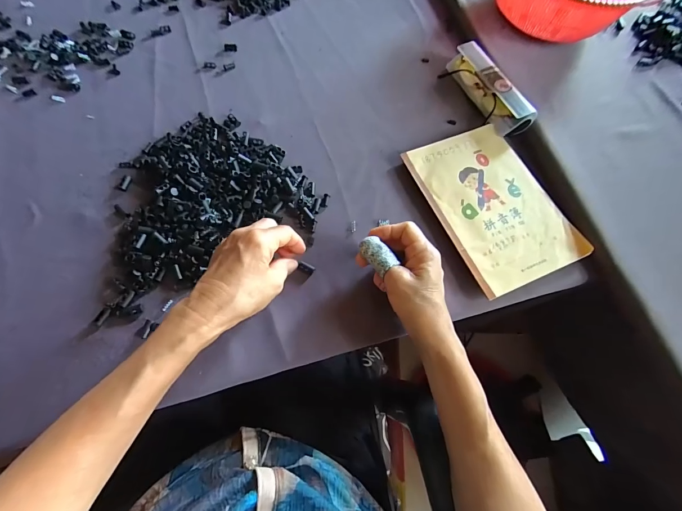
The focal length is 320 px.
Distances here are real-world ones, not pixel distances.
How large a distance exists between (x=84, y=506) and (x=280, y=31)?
600 mm

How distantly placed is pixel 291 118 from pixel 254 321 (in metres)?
0.278

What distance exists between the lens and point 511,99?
0.425m

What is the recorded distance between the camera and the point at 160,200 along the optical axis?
358 mm

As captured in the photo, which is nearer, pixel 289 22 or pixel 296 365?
pixel 296 365

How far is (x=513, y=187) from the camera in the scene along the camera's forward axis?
40.5 centimetres

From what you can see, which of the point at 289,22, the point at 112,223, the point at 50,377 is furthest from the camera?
the point at 289,22

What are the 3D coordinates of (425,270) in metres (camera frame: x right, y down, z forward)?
(0.076, 0.014, 0.290)

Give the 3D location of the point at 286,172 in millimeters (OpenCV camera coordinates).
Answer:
(-67, -103, 394)

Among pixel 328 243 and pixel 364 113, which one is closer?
pixel 328 243

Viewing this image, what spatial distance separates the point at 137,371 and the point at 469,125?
18.63 inches

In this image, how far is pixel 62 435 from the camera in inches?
8.06

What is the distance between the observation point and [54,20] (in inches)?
19.00

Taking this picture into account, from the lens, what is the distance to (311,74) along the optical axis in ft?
1.546

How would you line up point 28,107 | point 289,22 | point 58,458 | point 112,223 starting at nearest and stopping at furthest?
point 58,458 < point 112,223 < point 28,107 < point 289,22

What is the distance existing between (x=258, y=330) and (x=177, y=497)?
15.3 cm

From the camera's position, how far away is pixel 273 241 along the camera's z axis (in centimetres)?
28.4

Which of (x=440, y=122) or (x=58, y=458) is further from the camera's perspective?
(x=440, y=122)

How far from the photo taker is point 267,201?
0.377 meters

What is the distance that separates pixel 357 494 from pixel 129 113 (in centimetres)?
52.5

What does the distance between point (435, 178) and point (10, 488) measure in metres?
0.446

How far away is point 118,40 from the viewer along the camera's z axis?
47.0 centimetres

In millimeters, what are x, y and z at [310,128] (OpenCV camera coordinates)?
(-41, -172, 432)
